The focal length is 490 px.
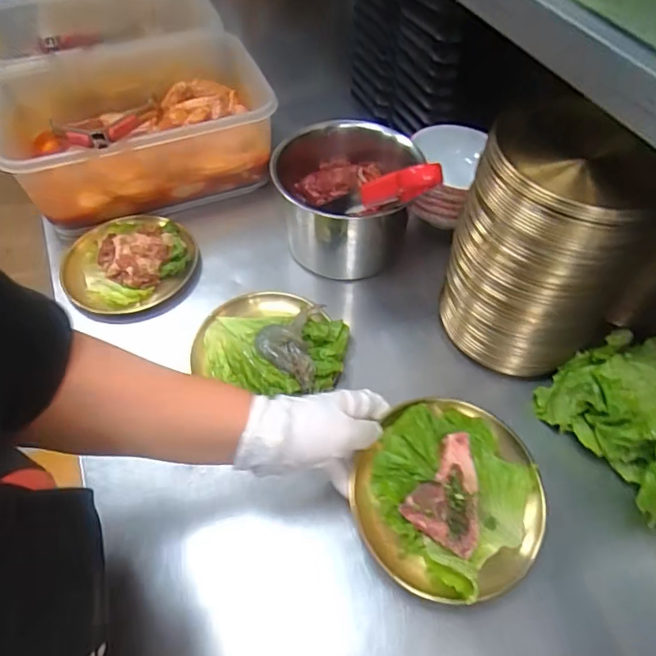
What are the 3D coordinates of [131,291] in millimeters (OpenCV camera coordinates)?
(-243, -46, 611)

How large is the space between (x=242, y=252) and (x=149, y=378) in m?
0.325

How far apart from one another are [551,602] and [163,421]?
36.4 cm

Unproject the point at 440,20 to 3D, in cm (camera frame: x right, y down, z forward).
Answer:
(12.5, -34.4, 55.3)

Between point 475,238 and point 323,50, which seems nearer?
point 475,238

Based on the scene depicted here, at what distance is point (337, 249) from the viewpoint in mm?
638

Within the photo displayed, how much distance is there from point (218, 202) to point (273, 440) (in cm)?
45.5

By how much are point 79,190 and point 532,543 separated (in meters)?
0.654

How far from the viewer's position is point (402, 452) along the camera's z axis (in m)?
0.441

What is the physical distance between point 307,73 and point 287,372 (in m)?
0.924

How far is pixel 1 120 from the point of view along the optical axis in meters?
0.809

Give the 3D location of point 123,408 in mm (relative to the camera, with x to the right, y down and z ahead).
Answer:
(-145, 57, 350)

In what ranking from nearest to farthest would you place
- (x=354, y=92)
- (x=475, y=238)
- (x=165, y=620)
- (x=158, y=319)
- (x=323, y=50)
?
(x=165, y=620)
(x=475, y=238)
(x=158, y=319)
(x=354, y=92)
(x=323, y=50)

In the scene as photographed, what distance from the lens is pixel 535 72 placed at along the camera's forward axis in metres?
0.454

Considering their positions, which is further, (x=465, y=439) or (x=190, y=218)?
(x=190, y=218)

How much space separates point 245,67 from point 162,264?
0.355 m

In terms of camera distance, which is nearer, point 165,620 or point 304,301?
point 165,620

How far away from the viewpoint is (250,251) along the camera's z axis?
0.654m

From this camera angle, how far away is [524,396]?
0.544m

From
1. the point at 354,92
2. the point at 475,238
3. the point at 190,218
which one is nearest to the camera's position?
the point at 475,238

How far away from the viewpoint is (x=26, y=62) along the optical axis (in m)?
0.698

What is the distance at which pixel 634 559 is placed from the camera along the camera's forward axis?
1.434 ft

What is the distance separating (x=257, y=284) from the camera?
0.624 meters
